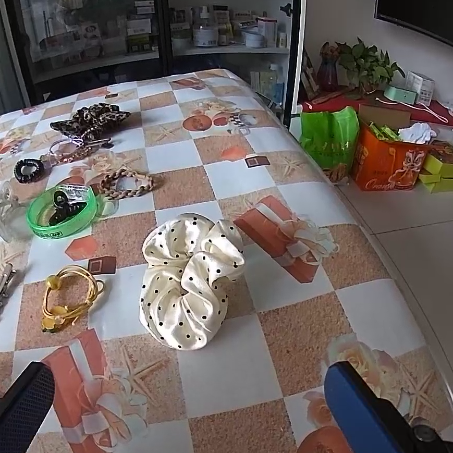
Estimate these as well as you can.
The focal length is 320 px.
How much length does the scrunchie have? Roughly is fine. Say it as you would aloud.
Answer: Four inches.
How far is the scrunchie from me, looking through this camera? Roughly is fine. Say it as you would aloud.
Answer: Nine inches.
